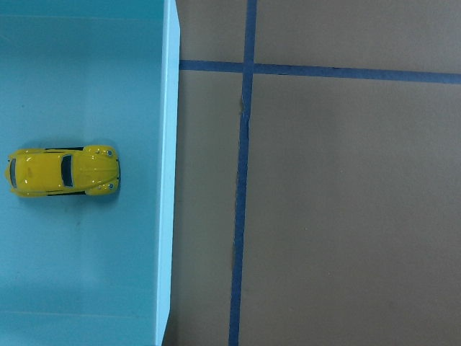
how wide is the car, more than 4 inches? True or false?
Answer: False
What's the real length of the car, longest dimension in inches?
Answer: 4.1 inches
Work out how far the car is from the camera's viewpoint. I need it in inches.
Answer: 12.4 inches
